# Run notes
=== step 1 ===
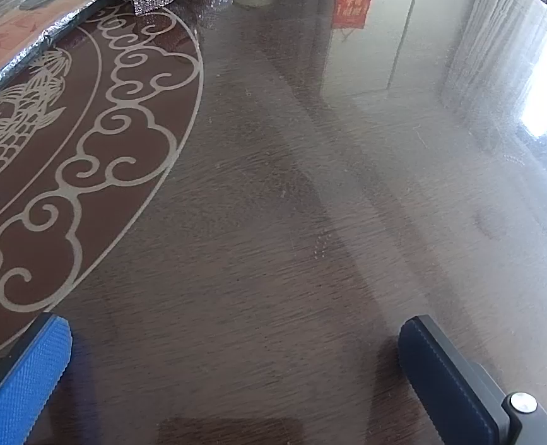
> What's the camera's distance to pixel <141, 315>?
0.114 metres
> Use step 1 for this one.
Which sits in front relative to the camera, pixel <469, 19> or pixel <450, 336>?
Pixel <450, 336>
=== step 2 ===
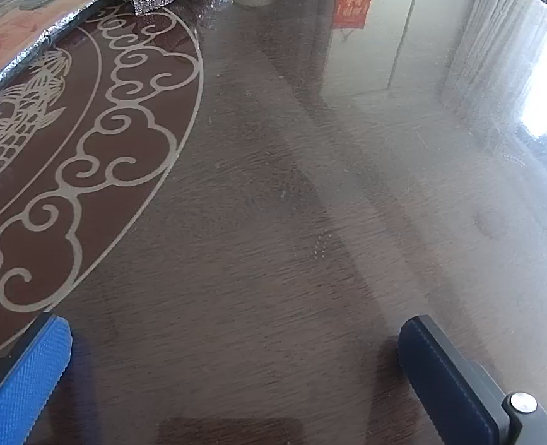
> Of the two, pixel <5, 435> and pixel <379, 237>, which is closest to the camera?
Pixel <5, 435>
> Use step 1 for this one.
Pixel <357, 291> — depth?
0.126 metres
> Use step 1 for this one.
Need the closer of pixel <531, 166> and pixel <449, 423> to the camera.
Pixel <449, 423>
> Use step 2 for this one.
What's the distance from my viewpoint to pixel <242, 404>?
0.103 metres
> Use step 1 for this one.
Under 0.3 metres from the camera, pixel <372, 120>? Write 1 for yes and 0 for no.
1
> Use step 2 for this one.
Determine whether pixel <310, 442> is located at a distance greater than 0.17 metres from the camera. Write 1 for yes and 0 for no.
0
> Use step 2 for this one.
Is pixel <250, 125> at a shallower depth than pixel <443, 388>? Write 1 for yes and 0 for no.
0
